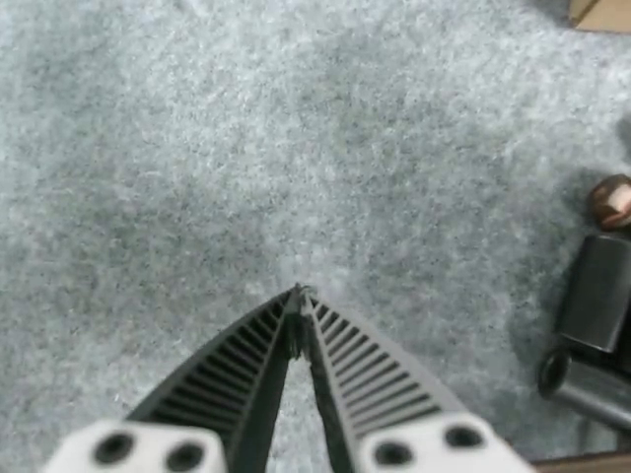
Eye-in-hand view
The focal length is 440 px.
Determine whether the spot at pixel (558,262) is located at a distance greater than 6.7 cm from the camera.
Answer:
yes
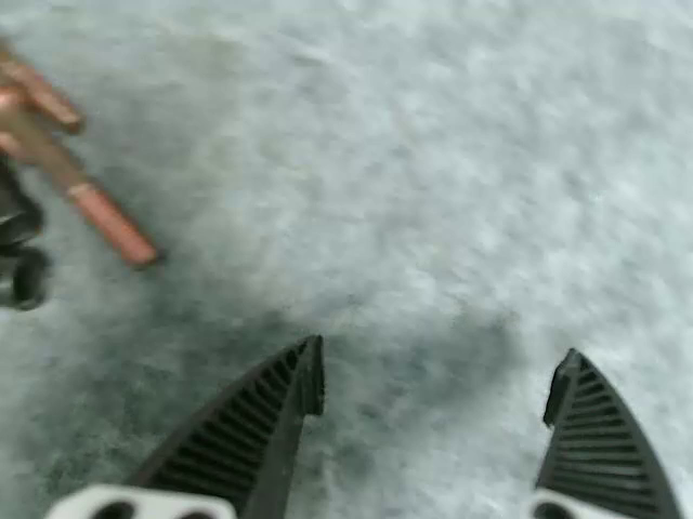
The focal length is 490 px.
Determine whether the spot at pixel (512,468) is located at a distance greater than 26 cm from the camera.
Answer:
no
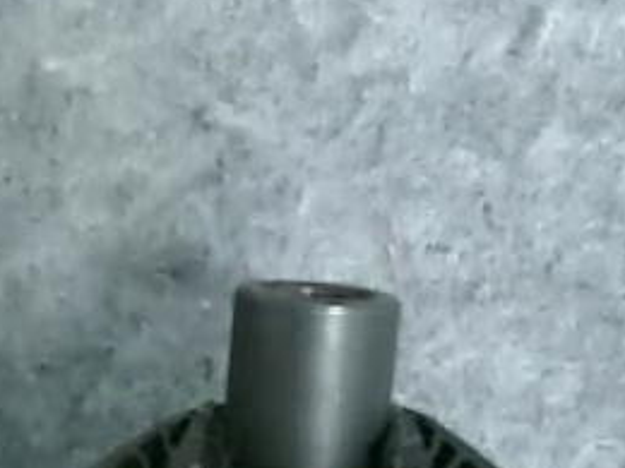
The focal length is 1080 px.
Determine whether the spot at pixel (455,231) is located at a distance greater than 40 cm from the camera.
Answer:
no
